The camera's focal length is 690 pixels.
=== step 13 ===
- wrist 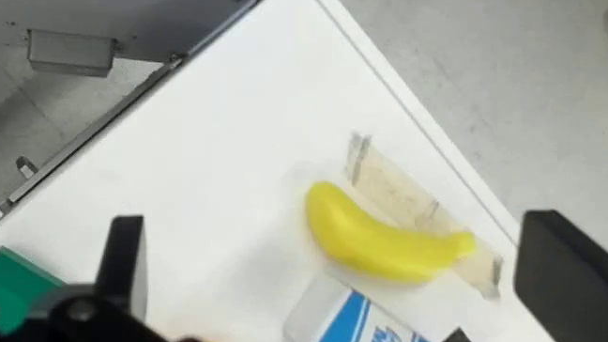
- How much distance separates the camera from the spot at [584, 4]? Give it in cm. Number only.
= 144.1
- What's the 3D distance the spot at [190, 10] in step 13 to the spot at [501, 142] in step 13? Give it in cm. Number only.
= 99.8
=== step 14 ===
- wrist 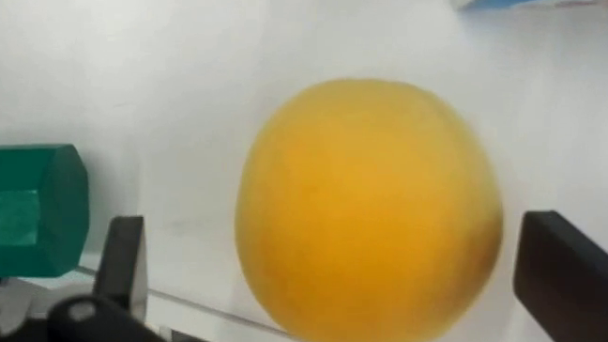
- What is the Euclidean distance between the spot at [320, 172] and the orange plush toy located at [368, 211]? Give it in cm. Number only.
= 1.4
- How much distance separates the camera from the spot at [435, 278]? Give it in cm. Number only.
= 16.6
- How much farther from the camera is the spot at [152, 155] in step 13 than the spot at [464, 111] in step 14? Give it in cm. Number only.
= 14.6
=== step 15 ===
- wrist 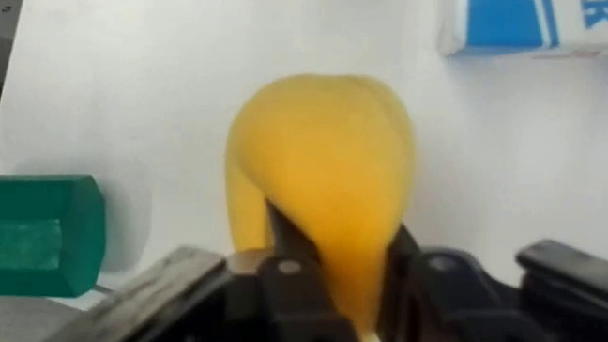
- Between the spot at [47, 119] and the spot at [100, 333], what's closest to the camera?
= spot at [100, 333]
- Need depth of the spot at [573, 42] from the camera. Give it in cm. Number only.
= 17.9
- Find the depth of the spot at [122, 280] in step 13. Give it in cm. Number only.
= 12.3
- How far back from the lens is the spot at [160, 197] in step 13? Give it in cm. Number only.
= 35.8
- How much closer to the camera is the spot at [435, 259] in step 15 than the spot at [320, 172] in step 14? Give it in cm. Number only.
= 3.0
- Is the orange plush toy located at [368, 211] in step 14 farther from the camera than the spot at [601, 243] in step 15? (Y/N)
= N
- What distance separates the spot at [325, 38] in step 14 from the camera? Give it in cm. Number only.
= 21.1
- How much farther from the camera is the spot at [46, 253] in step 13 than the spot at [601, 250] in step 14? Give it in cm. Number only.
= 19.2
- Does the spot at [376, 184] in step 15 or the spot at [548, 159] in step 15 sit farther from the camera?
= spot at [548, 159] in step 15
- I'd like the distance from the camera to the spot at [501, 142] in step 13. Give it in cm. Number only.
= 138.9
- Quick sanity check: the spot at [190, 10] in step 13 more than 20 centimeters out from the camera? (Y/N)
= Y
